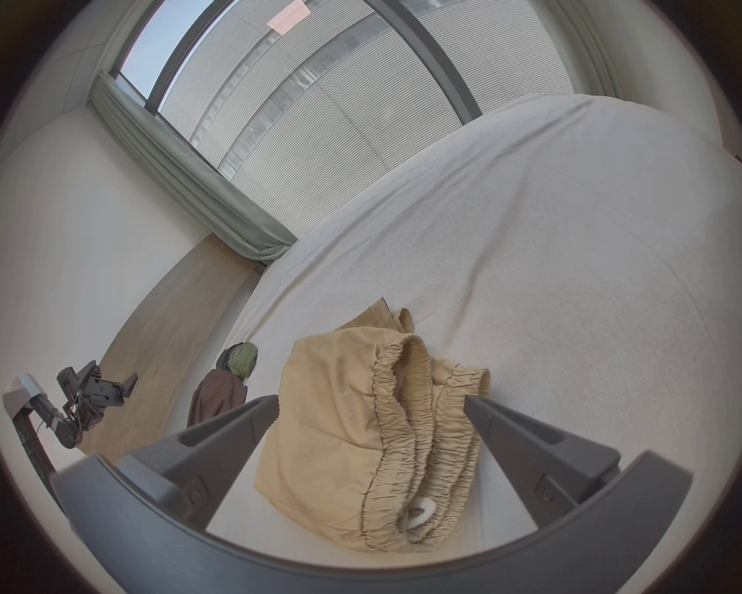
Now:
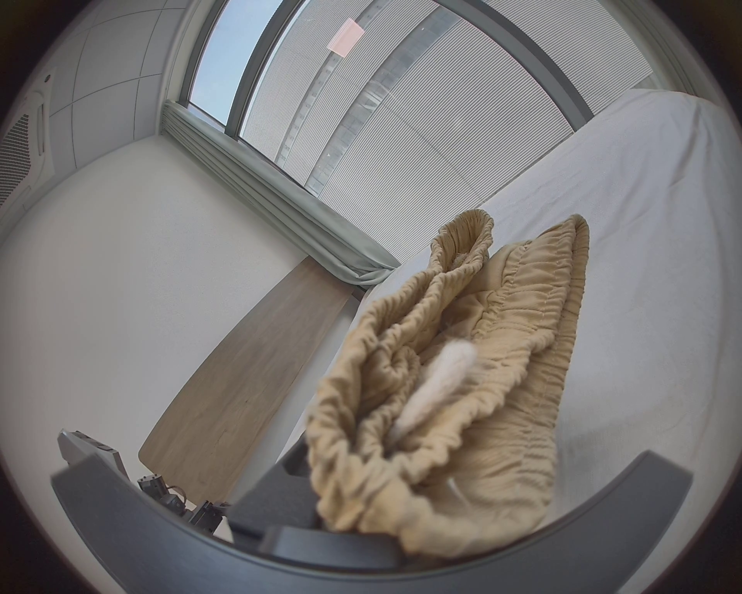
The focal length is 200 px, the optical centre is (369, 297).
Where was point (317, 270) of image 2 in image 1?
[220, 246]
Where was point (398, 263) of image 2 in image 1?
[294, 239]
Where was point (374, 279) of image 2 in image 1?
[273, 254]
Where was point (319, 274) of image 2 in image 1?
[221, 251]
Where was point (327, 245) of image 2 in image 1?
[229, 222]
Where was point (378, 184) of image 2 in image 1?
[279, 165]
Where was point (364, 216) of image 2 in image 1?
[265, 195]
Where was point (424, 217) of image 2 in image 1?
[320, 198]
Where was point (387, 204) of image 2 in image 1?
[286, 185]
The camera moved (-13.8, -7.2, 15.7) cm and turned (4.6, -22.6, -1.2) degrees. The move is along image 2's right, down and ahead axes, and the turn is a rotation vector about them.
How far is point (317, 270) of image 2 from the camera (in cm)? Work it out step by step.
Same point in image 1: (220, 246)
Lens distortion: too large to triangulate
Depth by eye ≈ 128.3 cm
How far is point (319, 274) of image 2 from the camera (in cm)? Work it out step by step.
Same point in image 1: (221, 251)
Lens distortion: too large to triangulate
Depth by eye ≈ 127.5 cm
